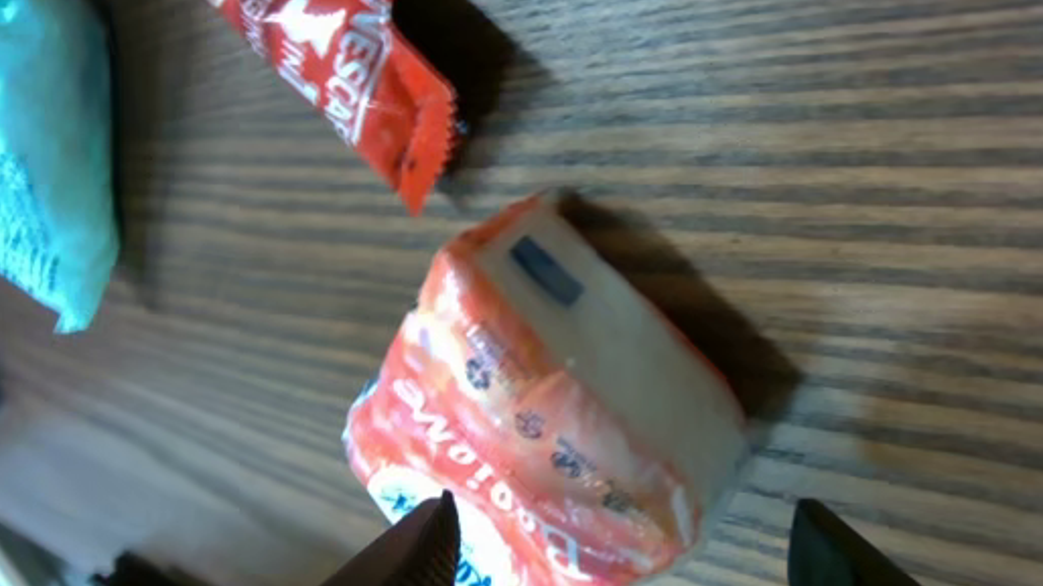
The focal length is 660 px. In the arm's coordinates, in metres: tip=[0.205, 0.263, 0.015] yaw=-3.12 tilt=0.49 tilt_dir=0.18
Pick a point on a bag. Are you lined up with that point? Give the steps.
Bag: pixel (544, 408)
Spot straight below the gripper: (621, 528)
Offset right in the image: about -0.010 m
Offset up in the image: about 0.020 m
Image right, in the arm's axes = (cos(yaw), sin(yaw)) = (cos(-3.12), sin(-3.12)) = (-1.000, -0.022)
Image up, in the arm's axes = (-sin(yaw), cos(yaw)) = (0.022, -1.000)
Move = offset right * image right + offset up * image up = -0.010 * (-1.000, -0.022) + 0.020 * (0.022, -1.000) = (0.010, -0.020) m
Target = tip + move = (0.205, 0.263) + (0.010, -0.020) = (0.215, 0.243) m
Distance to move = sqrt(0.010^2 + (-0.020)^2) = 0.022 m
Lined up (within 0.02 m)? 0.022 >= 0.02, so no
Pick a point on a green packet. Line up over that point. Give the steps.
Green packet: pixel (49, 242)
Spot straight below the gripper: (621, 528)
Offset right in the image: about -0.167 m
Offset up in the image: about 0.007 m
Image right, in the arm's axes = (cos(yaw), sin(yaw)) = (cos(-3.12), sin(-3.12)) = (-1.000, -0.022)
Image up, in the arm's axes = (-sin(yaw), cos(yaw)) = (0.022, -1.000)
Move = offset right * image right + offset up * image up = -0.167 * (-1.000, -0.022) + 0.007 * (0.022, -1.000) = (0.167, -0.003) m
Target = tip + move = (0.205, 0.263) + (0.167, -0.003) = (0.372, 0.260) m
Distance to move = sqrt(0.167^2 + (-0.003)^2) = 0.167 m
Already lined up (within 0.02 m)? 0.167 >= 0.02, so no
